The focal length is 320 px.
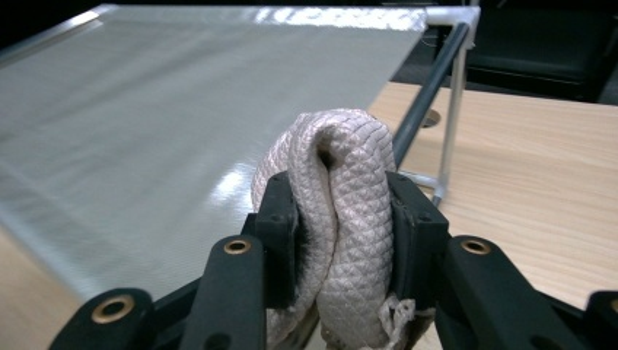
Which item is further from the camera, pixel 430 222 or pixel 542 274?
pixel 542 274

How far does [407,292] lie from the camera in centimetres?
7.7

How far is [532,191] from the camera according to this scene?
1.093 ft

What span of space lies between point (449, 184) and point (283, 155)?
0.311m

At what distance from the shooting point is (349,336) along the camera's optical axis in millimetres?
83

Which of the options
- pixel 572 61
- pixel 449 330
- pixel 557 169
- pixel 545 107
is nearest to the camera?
pixel 449 330

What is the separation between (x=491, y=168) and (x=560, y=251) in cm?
11.2

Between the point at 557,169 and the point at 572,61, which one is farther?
the point at 572,61

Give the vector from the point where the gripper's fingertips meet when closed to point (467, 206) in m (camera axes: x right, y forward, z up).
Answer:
(0.160, 0.223, -0.027)

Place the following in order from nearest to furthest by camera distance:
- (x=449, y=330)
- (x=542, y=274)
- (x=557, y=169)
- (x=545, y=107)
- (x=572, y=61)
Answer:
(x=449, y=330) < (x=542, y=274) < (x=557, y=169) < (x=545, y=107) < (x=572, y=61)

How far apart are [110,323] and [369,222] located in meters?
0.057

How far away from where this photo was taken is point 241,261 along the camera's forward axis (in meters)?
0.063

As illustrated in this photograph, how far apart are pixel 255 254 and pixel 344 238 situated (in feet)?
0.085

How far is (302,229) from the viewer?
0.083 meters

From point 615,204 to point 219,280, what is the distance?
40.1 centimetres

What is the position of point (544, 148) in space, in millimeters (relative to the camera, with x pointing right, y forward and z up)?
(279, 372, 32)

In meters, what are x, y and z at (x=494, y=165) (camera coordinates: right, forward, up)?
(0.217, 0.367, 0.011)

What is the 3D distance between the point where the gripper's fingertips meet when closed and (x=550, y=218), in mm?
304

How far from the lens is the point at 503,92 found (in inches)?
35.68

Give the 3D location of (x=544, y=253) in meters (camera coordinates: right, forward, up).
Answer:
(0.215, 0.286, -0.071)

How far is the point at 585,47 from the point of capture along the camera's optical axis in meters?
0.839

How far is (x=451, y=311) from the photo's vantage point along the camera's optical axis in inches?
2.68

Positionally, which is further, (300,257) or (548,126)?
(548,126)

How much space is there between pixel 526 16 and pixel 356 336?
128.1cm

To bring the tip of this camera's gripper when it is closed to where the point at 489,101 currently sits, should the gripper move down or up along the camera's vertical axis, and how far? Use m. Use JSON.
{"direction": "up", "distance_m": 0.111}

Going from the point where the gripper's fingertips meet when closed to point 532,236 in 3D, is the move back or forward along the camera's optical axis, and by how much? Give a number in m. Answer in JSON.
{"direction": "forward", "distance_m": 0.186}

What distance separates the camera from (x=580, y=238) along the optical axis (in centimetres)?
28.9
